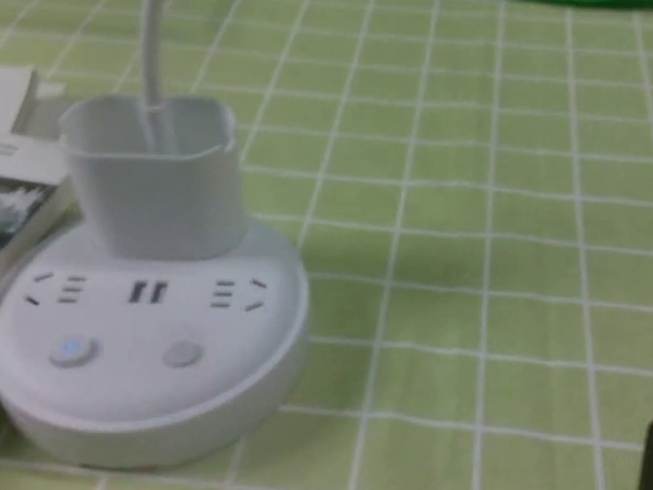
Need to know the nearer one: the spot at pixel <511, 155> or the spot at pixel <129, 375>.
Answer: the spot at pixel <129, 375>
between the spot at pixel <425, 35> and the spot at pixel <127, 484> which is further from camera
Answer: the spot at pixel <425, 35>
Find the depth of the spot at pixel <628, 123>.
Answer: roughly 49.3 centimetres
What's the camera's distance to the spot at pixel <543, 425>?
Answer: roughly 33.1 centimetres
